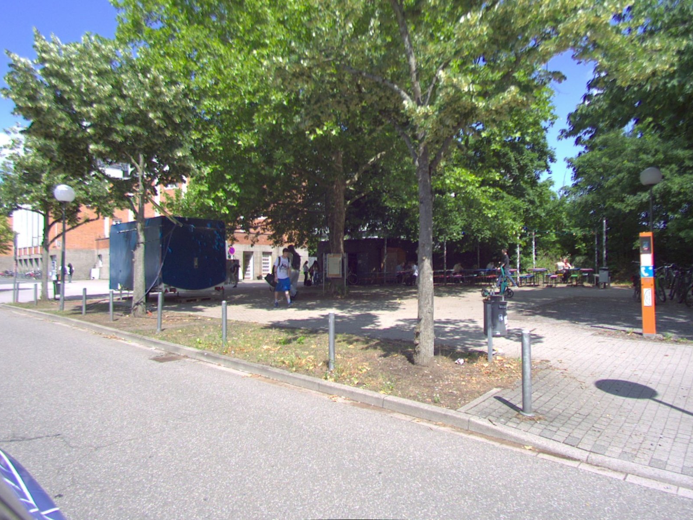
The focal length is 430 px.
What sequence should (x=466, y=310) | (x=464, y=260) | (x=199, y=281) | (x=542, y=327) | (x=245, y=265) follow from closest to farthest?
(x=542, y=327), (x=466, y=310), (x=199, y=281), (x=464, y=260), (x=245, y=265)

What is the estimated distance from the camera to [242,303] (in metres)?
15.0

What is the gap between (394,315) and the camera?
10.5 m

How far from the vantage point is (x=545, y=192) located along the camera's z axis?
25212mm

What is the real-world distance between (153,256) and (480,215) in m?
13.4

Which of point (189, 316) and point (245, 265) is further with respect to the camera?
point (245, 265)

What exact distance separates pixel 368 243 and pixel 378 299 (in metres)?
15.0

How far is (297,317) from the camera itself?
35.3 feet

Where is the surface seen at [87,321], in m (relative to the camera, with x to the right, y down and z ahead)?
(-6.73, 1.55, 11.40)

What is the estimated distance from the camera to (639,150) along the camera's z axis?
2101 cm

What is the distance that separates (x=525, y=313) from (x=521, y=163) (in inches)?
634

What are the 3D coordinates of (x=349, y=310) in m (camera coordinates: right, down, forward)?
(0.09, 1.36, 11.95)

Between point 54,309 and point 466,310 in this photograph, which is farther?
point 54,309

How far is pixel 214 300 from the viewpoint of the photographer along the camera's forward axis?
16195 mm

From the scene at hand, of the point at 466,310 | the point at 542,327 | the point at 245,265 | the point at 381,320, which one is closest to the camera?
the point at 542,327

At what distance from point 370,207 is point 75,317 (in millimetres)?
17567

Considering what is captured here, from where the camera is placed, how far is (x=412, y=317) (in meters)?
10.2

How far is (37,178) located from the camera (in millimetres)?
16998

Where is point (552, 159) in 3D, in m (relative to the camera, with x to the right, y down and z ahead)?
(12.86, -6.08, 26.63)

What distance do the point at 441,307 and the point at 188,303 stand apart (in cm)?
910

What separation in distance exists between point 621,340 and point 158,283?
1350cm

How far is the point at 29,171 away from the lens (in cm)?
1725

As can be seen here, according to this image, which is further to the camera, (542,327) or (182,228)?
(182,228)
